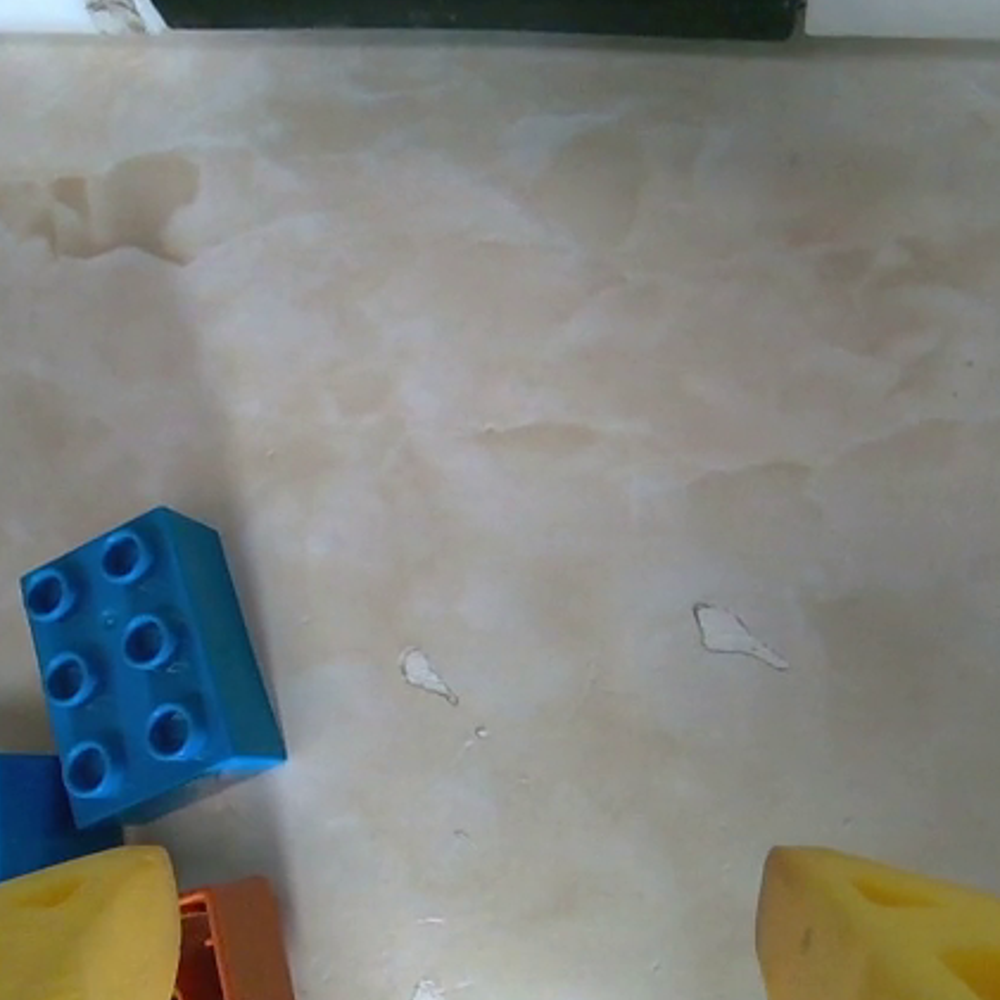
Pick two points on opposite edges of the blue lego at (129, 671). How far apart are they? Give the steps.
True size ~ 3.5 cm
Endpoints: (46, 697), (248, 634)
Apparent size = sqrt((248 - 46)**2 + (697 - 634)**2) = 212 px
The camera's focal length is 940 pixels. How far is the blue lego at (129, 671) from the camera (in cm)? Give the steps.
Distance from the camera = focal length * true size / apparent size = 940 * 3.5 / 212 = 15.5 cm
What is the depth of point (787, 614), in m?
0.15
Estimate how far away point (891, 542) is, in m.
0.15
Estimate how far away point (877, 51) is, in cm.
16.8
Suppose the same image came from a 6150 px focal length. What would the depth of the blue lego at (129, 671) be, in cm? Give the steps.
Distance from the camera = focal length * true size / apparent size = 6150 * 3.5 / 212 = 101.5 cm
